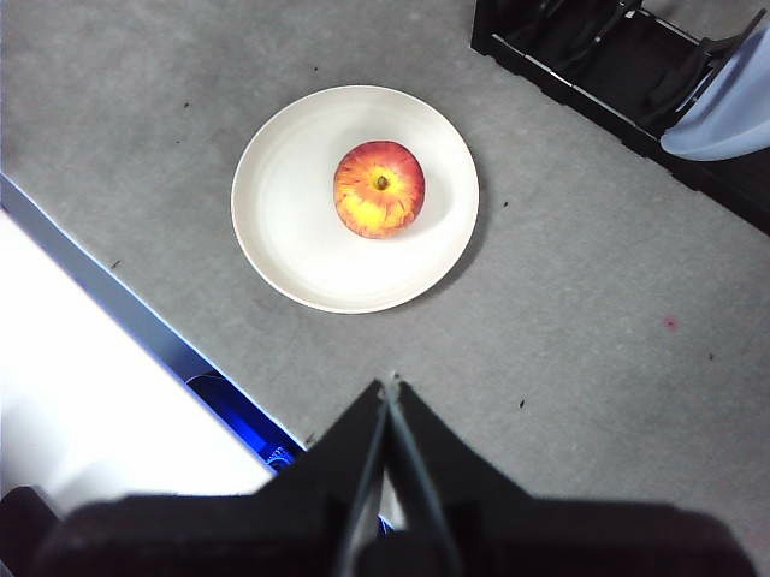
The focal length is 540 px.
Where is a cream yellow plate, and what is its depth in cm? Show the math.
Location: (288, 239)
Edge pixels: (231, 200), (479, 200)
Size in the image = 479 - 231 = 248 px
True size ≈ 20.3 cm
Depth = focal length · true size / size in the image = 540 · 20.3 / 248 = 44.2 cm
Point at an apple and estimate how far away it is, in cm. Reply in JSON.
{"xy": [379, 189], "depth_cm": 39.7}
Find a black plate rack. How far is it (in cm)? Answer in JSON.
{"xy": [602, 61], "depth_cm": 48.1}
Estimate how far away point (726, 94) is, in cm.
41.0
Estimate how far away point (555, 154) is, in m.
0.47
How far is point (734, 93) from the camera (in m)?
0.40
